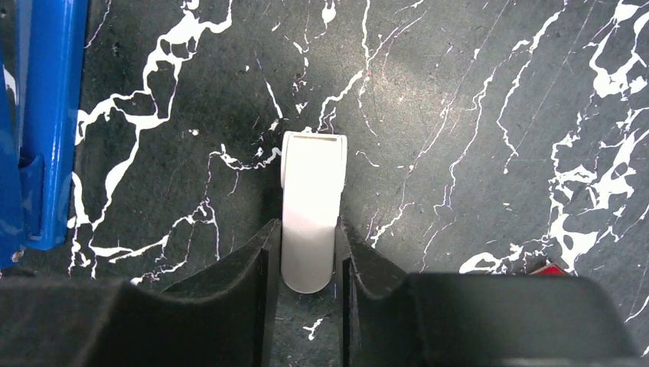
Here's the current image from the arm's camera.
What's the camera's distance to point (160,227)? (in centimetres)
17.1
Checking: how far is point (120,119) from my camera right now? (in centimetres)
15.5
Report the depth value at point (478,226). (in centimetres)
17.3
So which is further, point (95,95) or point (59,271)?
point (59,271)
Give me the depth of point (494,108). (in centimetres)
15.6
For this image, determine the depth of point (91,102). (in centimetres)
15.3
